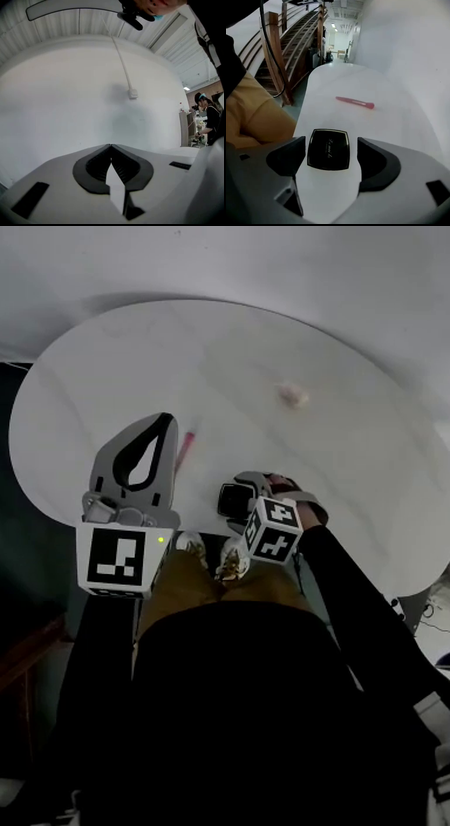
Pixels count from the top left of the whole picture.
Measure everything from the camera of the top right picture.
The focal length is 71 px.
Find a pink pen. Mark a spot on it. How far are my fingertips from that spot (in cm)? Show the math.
Where the fingertips would meet: at (325, 138), depth ≈ 10.7 cm
Pink pen: at (354, 102), depth ≈ 21.4 cm
Forward = object depth - fingertip depth = 21.4 - 10.7 = 10.7 cm
Right of the fingertips ≈ 8.1 cm
Down from the fingertips ≈ -5.8 cm
Total distance = √(forward² + right² + down²) = √(10.7² + 8.1² + (-5.8)²) = 14.6 cm
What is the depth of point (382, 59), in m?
0.636
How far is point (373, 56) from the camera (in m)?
0.841
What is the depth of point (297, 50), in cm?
112.5
